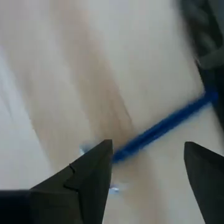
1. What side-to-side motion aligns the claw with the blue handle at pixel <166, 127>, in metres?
Right 0.018 m
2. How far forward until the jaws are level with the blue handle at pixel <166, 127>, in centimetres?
5.2 cm
